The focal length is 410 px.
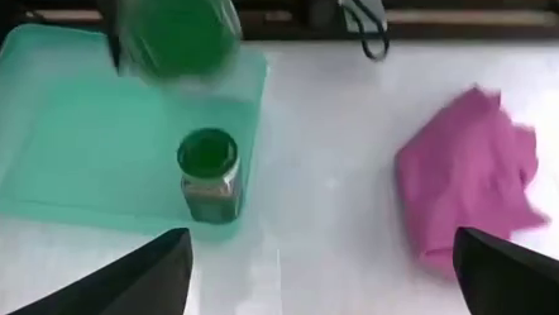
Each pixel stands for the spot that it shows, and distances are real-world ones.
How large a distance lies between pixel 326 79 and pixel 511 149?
212 millimetres

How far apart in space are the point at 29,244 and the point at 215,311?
183 millimetres

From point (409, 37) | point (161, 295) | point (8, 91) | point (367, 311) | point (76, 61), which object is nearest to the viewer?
point (161, 295)

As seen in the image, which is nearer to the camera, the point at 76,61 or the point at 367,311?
the point at 367,311

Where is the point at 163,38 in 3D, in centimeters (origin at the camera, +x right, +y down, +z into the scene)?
(-4.7, -4.8, 16.9)

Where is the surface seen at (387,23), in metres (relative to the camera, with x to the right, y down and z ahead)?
(0.137, -0.169, 0.525)

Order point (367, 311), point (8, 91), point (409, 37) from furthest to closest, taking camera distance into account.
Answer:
point (409, 37) > point (8, 91) > point (367, 311)

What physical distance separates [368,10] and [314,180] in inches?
8.91

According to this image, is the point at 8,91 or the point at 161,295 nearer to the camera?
the point at 161,295

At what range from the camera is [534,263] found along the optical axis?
79mm

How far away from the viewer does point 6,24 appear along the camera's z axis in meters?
0.453

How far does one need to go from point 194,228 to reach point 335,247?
136 mm

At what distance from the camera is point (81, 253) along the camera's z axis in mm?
374

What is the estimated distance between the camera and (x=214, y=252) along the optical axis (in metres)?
0.381

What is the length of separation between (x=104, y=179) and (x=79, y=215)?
4.4cm

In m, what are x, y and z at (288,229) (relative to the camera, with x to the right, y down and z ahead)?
(0.009, 0.070, 0.396)

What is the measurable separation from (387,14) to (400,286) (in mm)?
347

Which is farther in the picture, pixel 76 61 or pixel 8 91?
pixel 76 61

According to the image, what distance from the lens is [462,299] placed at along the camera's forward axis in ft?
1.215

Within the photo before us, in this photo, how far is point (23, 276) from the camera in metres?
0.362

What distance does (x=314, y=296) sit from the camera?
36.6 cm

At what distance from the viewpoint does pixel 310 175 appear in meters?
0.426

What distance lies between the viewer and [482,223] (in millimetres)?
353
